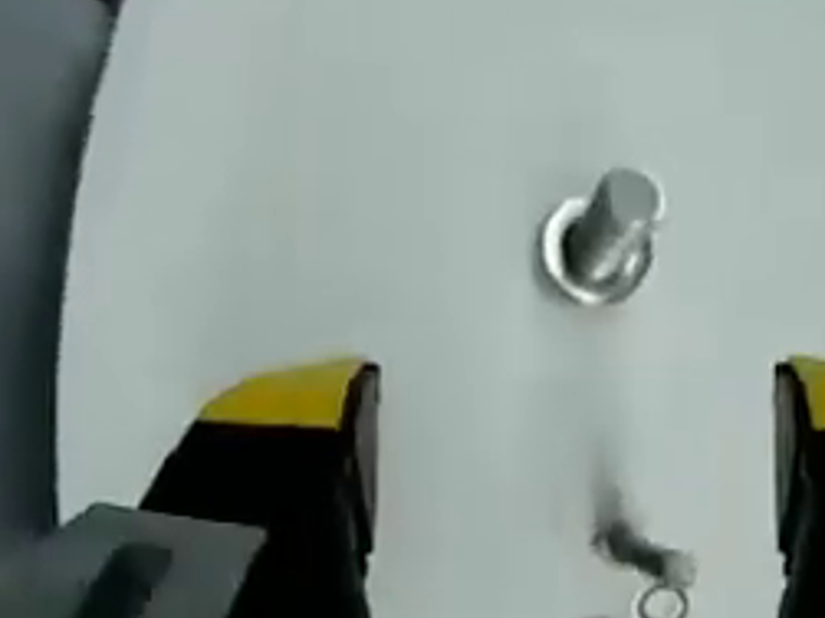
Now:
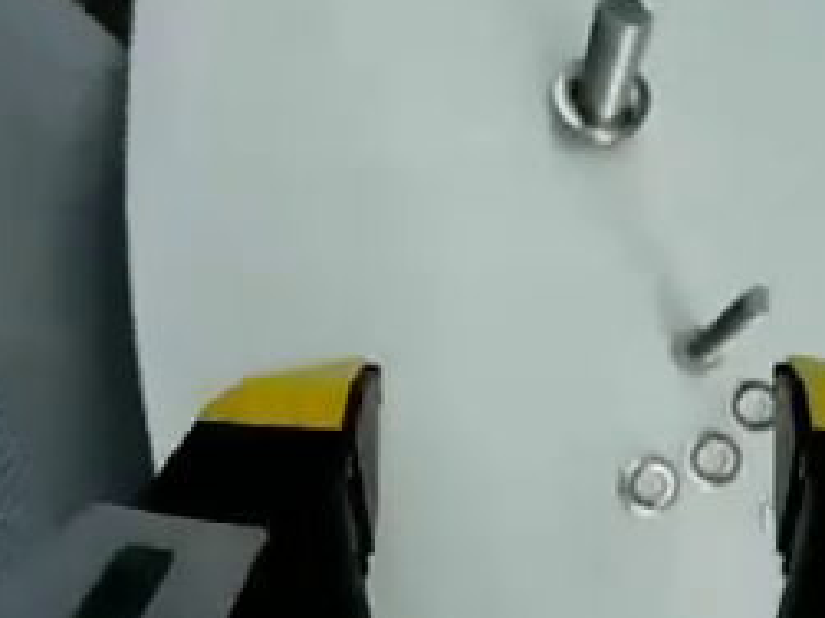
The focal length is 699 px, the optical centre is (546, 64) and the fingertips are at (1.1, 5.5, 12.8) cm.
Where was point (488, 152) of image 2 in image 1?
[465, 274]
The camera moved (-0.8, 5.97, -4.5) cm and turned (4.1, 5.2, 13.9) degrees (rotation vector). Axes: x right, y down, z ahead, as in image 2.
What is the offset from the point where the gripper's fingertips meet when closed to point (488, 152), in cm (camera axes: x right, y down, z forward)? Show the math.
Same point in image 1: (465, 274)
Lens distortion: small
With the camera's turn undone = (465, 274) rotated by (-4.1, -5.2, -13.9) degrees = (459, 354)
Parallax in y = 354 - 152 = 202 px
Pixels from centre = 354 - 64 = 290 px
Depth = (focal length * move down - pixels from centre * move ahead) / parallax = (699 * 5.97 - 290 * (-4.5)) / 202 = (4173.03 - (-1305)) / 202 = 5478.03 / 202 = 27.1 cm
Right of the camera = (x - centre x) * depth / focal length = (488 - 546) * 27.1 / 699 = -2.2 cm
Down from the camera = (y - centre y) * depth / focal length = (152 - 64) * 27.1 / 699 = 3.4 cm
From the fingertips = (right, down, depth) - fingertips = (-2.2, 3.4, 27.1) - (1.1, 5.5, 12.8) = (-3.3, -2.1, 14.3) cm
Between the fingers? no
